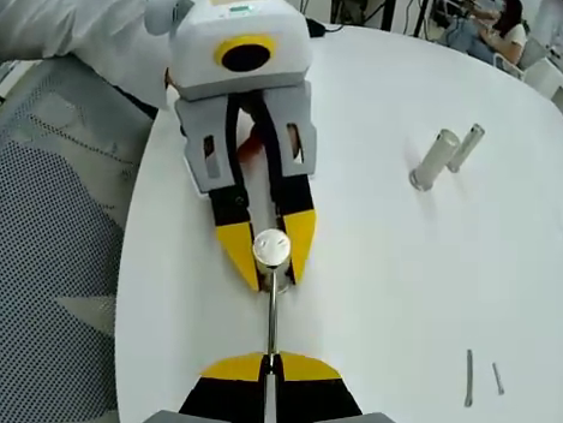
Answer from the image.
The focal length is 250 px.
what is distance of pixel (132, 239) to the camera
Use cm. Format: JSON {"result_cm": 20}
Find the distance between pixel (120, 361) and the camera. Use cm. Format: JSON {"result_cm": 14}
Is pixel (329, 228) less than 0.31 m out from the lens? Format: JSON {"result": true}
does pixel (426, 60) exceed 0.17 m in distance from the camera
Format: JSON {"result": true}
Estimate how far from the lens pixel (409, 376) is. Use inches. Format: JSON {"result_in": 6}
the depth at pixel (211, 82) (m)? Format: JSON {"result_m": 0.12}
